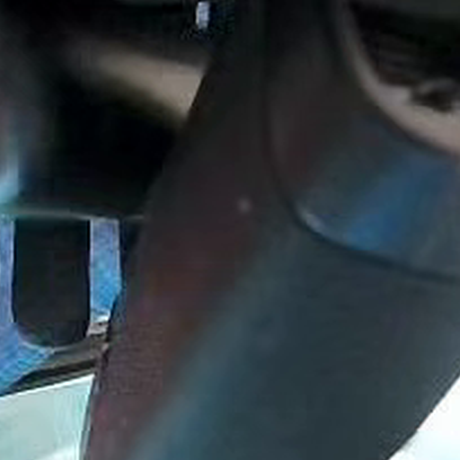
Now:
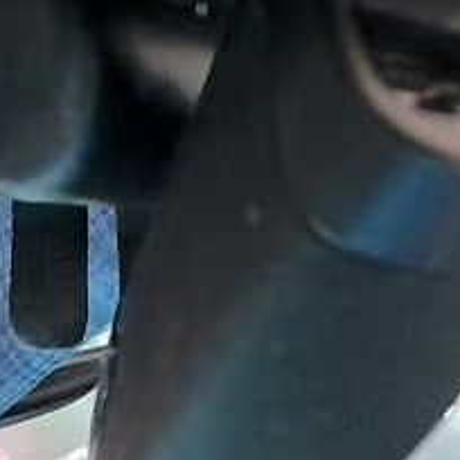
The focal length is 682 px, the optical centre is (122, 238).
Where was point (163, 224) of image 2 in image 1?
on the gripper
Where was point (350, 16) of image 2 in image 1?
on the gripper
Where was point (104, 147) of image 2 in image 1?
on the gripper
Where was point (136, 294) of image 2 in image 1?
on the gripper
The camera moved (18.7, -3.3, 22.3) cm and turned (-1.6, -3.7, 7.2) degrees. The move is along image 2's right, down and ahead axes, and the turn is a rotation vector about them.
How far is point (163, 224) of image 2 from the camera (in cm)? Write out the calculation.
Match in image 1: it moves with the camera, so can't triangulate
Depth ≈ 6.2 cm
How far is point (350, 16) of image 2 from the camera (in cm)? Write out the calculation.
Match in image 1: it moves with the camera, so can't triangulate
Depth ≈ 4.6 cm
